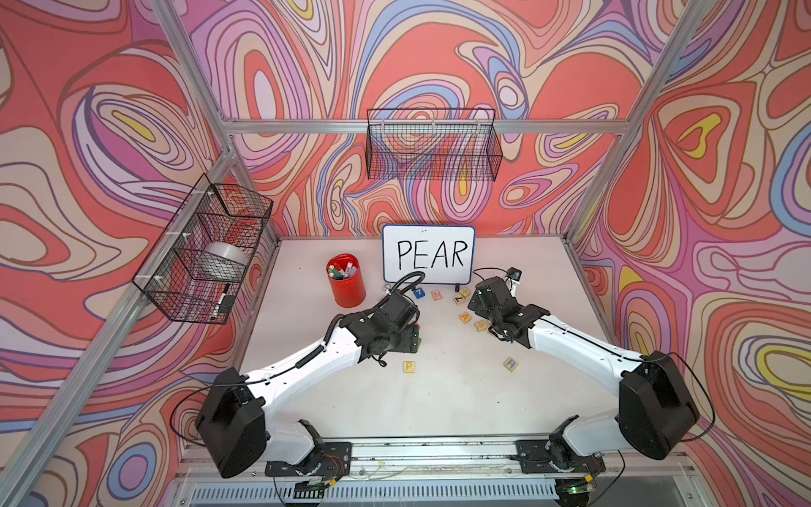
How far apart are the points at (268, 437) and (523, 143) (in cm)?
100.8
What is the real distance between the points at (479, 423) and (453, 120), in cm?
86.1
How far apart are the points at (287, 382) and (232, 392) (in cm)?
7.0
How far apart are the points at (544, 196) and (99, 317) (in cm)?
125.8
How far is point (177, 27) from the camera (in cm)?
71.7
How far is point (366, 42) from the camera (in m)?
0.78
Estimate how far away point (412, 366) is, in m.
0.89
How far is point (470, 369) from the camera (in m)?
0.89
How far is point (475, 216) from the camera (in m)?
1.21
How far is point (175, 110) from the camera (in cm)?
74.5
